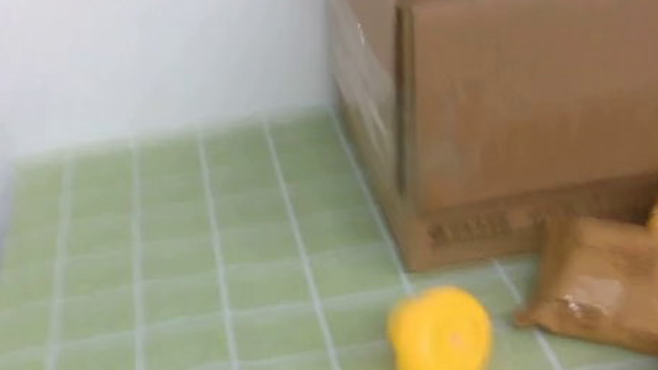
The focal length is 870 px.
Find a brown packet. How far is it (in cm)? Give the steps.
Position in the image: (613, 279)
Opposite edges: (592, 342), (620, 222)
Size in the image = sqrt((620 - 592)**2 + (342 - 222)**2) = 123 px
True size ~ 5.6 cm
Distance from the camera = focal length * true size / size in the image = 870 * 5.6 / 123 = 39.6 cm
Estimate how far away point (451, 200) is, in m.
0.415
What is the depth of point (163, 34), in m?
0.554
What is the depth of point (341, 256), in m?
0.470
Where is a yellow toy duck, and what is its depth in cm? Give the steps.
Position in the image: (439, 338)
Opposite edges: (393, 351), (492, 332)
Size in the image = sqrt((492 - 393)**2 + (351 - 332)**2) = 101 px
True size ~ 4.3 cm
Distance from the camera = focal length * true size / size in the image = 870 * 4.3 / 101 = 37.0 cm
